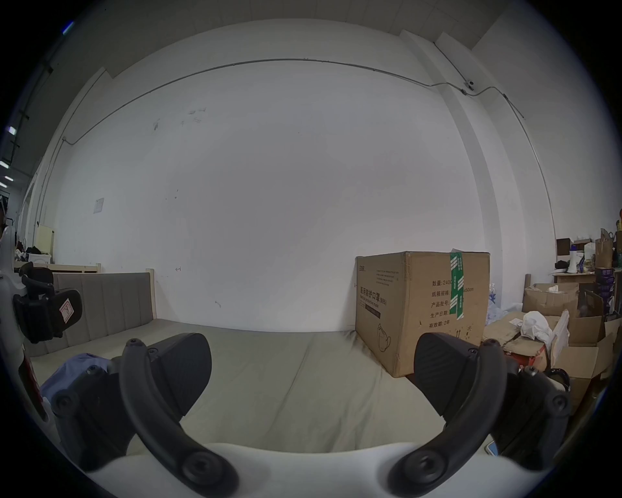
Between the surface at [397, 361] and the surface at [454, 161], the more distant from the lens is the surface at [454, 161].
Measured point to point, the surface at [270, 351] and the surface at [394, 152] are 5 feet apart.
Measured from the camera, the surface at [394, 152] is 4 feet away.
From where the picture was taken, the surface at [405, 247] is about 4 feet away.
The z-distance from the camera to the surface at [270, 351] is 3 feet.
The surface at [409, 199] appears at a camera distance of 4 feet.
